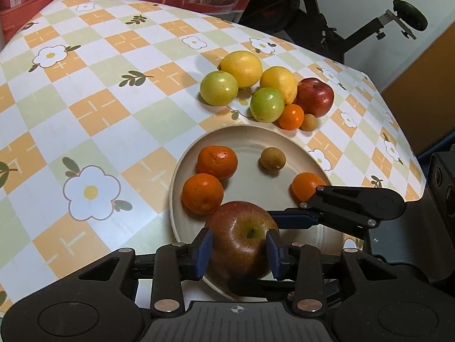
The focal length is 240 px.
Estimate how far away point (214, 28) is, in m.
0.41
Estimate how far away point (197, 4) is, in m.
0.91
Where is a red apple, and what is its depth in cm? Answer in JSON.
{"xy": [316, 95], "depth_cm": 32.9}
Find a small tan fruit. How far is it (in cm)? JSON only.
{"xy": [272, 158], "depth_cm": 26.8}
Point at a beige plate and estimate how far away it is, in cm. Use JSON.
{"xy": [251, 183], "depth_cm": 26.6}
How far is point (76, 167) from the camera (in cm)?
19.8
